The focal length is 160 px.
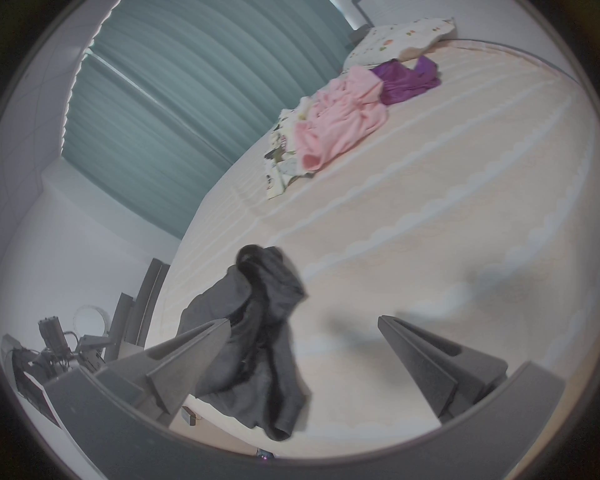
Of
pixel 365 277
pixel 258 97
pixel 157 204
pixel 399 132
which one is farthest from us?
pixel 157 204

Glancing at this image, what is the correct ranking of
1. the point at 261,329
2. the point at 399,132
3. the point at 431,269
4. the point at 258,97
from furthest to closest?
the point at 258,97 > the point at 399,132 > the point at 261,329 > the point at 431,269

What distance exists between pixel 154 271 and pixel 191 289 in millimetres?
2216

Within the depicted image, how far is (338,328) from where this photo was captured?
12.6 centimetres

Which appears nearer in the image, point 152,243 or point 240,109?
point 240,109

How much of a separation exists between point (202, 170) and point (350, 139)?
182.1 centimetres

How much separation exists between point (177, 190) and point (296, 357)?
2222 mm

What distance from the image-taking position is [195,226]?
888 millimetres

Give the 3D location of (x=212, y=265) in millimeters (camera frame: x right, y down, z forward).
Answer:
(-223, 63, 381)

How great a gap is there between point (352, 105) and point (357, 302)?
0.310 meters

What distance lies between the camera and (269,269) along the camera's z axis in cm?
19.6

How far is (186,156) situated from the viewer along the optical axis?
136.5 cm

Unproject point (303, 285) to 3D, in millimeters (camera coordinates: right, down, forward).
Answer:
(4, 50, 175)

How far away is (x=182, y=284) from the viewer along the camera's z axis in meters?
0.501

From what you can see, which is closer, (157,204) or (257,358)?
(257,358)

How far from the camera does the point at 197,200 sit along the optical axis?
1797mm

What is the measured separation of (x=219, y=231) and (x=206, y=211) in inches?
19.51

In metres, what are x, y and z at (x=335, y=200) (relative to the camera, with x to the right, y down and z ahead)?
(0.048, -0.053, 0.210)

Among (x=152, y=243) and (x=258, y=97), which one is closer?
(x=258, y=97)

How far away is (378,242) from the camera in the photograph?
0.469 feet

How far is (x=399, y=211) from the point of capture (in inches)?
5.65

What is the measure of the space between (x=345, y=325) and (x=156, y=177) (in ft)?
7.636

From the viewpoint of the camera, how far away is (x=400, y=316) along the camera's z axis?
0.101 metres
